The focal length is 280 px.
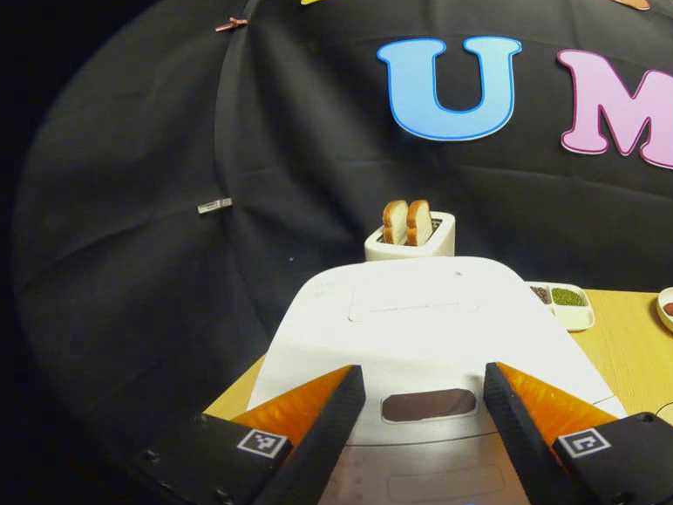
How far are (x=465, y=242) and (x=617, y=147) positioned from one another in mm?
446

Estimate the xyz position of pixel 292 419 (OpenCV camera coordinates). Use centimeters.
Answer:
(-2.5, 7.9, 9.9)

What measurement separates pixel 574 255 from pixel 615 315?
0.638ft

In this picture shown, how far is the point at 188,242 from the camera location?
27.81 inches

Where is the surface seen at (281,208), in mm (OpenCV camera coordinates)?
(-160, -138, 766)

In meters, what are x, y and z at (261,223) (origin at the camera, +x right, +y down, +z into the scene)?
(-0.228, -0.094, 0.805)

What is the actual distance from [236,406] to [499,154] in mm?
699

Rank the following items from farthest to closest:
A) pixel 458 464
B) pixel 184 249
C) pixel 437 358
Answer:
pixel 184 249 → pixel 437 358 → pixel 458 464

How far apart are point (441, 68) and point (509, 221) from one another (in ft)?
1.379

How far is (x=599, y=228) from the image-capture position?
0.396m

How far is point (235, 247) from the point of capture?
0.827 meters

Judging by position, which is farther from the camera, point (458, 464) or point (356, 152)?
point (356, 152)

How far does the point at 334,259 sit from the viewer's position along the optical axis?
0.783 meters

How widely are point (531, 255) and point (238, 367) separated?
95.5 cm

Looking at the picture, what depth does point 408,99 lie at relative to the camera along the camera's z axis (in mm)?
501

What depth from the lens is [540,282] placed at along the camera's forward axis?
532 mm

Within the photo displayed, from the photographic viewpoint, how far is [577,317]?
0.343m

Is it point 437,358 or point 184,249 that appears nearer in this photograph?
point 437,358

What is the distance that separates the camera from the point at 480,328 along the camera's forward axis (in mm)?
193

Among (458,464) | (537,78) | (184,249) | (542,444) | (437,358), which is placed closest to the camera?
(542,444)

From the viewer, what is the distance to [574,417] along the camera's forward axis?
6.1 centimetres

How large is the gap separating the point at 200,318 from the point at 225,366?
203 mm

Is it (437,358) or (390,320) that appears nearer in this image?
(437,358)
